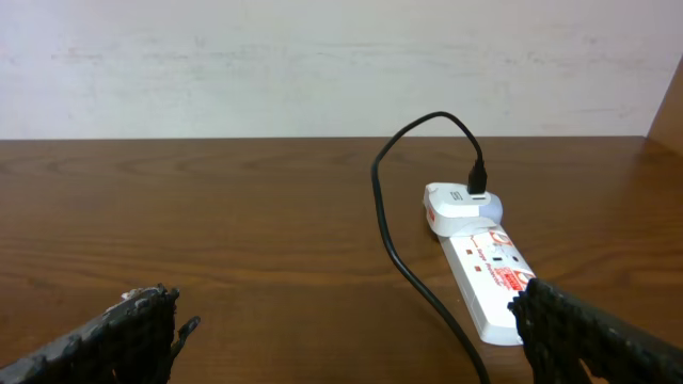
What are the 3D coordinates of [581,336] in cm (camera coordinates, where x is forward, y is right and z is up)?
(7.1, 5.1, -3.1)

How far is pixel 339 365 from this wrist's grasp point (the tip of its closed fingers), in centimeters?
18.6

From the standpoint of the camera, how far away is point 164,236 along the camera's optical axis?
1.262 feet

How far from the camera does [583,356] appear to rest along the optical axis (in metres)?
0.07

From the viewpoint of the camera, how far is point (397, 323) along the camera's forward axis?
28.6 centimetres

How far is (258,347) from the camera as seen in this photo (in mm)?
268

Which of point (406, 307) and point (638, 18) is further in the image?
point (638, 18)

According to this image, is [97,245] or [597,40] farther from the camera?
[597,40]

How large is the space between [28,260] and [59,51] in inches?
14.43

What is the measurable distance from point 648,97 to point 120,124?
917 mm

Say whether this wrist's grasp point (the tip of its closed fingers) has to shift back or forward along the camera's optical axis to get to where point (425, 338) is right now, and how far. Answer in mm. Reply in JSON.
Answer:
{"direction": "forward", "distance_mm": 179}

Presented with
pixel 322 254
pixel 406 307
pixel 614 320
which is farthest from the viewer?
pixel 322 254

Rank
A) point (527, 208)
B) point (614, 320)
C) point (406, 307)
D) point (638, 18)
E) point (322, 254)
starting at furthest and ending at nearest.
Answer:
point (638, 18) → point (527, 208) → point (322, 254) → point (406, 307) → point (614, 320)

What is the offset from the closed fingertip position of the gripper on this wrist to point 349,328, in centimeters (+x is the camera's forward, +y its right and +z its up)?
(18.8, 0.9, -7.8)

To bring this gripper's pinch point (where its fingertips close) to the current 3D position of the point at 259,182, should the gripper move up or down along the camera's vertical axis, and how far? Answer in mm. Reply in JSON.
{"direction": "up", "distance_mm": 45}

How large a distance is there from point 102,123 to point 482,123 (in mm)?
668

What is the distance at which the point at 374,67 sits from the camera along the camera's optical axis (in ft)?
1.85

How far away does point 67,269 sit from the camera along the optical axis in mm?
342

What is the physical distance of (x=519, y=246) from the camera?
0.37 meters

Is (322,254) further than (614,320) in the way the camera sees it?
Yes

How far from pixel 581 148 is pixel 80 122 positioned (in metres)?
0.86

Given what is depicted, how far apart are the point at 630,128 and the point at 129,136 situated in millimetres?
900

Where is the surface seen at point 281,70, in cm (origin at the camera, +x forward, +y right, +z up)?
(56.1, -9.3, 19.3)

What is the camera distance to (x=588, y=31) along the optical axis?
53.7 centimetres

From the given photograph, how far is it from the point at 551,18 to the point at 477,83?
0.14 meters

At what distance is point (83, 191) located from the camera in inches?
18.33

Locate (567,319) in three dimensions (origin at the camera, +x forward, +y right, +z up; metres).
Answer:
(0.076, 0.050, -0.029)
